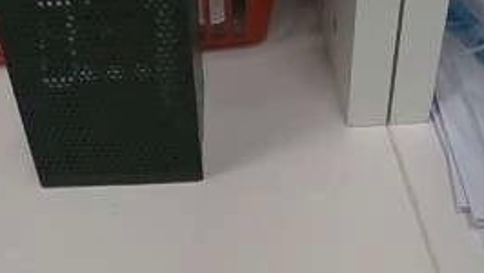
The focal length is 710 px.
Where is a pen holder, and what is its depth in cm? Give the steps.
Pixel: (95, 13)
Edges: (0, 35), (196, 21)
Size in pixels = √((196 - 0)² + (35 - 21)²) = 196 px
Physical size ≈ 7.2 cm
Depth = focal length · physical size / size in pixels = 710 · 7.2 / 196 = 26.1 cm
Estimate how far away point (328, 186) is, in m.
0.303
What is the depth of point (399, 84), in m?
0.317
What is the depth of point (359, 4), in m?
0.291
